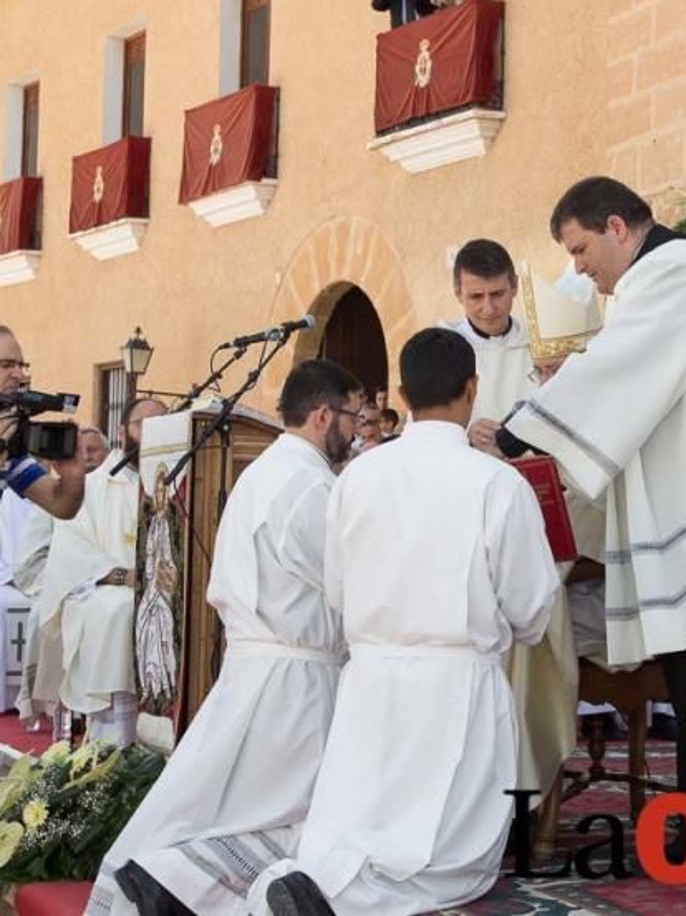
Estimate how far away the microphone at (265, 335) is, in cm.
598.8
